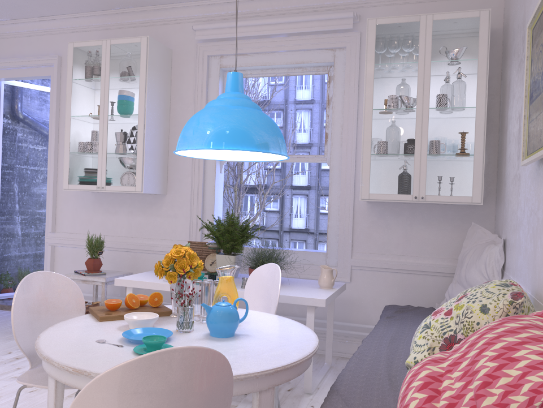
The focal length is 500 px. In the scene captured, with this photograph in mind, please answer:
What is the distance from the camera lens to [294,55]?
166 inches

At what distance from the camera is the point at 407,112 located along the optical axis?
11.5 feet

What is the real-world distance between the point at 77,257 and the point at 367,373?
11.7ft

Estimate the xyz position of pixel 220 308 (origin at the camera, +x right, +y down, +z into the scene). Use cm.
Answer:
(-21, 43, 205)

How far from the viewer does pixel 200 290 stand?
6.90 ft

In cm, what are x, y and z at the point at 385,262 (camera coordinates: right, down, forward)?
(89, 46, 392)

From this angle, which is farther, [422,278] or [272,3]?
[272,3]

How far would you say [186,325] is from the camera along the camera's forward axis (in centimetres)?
210

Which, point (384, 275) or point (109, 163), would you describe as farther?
point (109, 163)

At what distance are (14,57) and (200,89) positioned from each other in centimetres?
215

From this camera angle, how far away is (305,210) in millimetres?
7579

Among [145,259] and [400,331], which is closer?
[400,331]

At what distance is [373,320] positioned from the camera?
396cm

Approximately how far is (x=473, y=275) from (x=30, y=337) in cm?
262

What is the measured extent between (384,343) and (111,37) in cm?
378

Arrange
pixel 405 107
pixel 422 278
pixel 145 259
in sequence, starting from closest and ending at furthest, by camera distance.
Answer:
pixel 405 107 < pixel 422 278 < pixel 145 259

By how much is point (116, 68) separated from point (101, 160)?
2.61 ft

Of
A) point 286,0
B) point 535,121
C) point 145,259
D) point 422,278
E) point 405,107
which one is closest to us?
point 535,121

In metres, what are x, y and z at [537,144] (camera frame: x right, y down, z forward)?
(1.01, -0.23, 1.92)

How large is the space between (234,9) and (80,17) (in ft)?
5.19

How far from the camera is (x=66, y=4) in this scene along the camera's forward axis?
4575 millimetres

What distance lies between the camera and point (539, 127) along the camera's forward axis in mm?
1879

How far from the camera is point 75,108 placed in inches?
173
